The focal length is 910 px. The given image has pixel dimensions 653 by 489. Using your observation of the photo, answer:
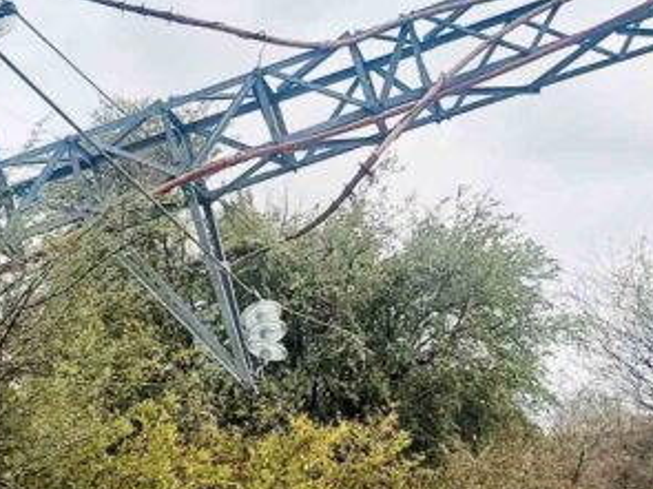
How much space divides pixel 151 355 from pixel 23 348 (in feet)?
17.7

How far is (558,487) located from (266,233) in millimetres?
6943

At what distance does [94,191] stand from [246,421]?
18.2 feet

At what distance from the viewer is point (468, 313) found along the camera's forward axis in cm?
1687

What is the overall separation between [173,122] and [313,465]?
3372 millimetres

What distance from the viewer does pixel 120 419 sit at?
23.8 feet

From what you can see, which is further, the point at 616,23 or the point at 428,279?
the point at 428,279

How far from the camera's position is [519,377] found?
55.9ft

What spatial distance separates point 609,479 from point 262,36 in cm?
1712

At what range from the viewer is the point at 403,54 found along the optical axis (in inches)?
289

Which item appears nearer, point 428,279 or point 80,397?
point 80,397

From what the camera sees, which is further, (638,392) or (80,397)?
(638,392)

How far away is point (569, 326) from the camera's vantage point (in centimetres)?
1834

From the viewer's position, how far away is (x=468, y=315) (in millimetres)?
16875

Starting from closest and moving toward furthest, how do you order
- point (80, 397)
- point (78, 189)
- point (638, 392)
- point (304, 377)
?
point (80, 397) → point (78, 189) → point (304, 377) → point (638, 392)

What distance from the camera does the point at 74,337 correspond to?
21.4ft

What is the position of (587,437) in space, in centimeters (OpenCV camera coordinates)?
(550, 405, 1937)

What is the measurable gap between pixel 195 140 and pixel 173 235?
214 inches

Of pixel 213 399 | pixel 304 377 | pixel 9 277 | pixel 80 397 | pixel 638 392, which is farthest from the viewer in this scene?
pixel 638 392

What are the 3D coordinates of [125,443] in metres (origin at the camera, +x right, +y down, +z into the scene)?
(-1.63, 1.61, 7.40)

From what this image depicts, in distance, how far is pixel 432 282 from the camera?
55.7 ft

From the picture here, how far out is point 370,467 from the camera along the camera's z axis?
853 cm

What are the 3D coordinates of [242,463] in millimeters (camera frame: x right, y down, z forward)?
(-746, 1937, 8112)
